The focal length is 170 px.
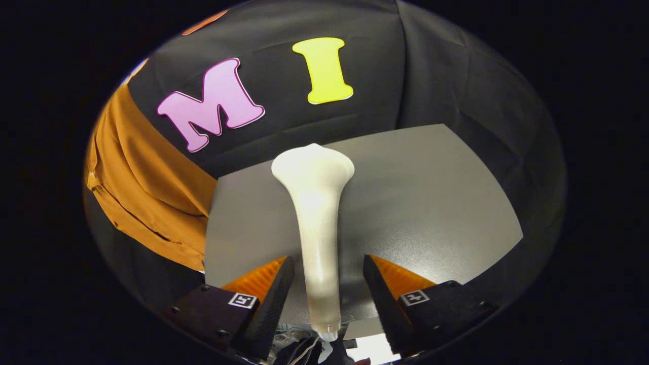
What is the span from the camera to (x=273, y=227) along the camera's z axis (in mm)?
216

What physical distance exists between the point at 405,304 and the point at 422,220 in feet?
0.490

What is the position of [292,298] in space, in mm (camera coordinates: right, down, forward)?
(-43, 151, 154)

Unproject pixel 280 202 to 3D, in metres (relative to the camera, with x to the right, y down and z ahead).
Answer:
(-0.069, 0.022, 0.235)

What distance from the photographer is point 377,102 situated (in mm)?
615

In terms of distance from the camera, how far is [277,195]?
241 mm

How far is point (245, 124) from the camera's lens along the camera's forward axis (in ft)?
1.718

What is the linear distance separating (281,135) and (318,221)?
57.5cm

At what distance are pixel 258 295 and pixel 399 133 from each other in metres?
0.317

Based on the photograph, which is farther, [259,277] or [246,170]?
[246,170]

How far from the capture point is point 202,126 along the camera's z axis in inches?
17.56

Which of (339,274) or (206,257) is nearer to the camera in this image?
(339,274)

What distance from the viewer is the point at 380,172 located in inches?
9.04

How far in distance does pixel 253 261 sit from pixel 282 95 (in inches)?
22.53

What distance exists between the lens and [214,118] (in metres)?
0.445

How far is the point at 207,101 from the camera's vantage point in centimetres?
37.1

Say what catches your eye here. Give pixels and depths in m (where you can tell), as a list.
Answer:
- orange garment (147, 187)
- garment steamer (315, 218): 0.162 m
- grey table (431, 203): 0.190 m

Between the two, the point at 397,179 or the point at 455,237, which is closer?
the point at 455,237
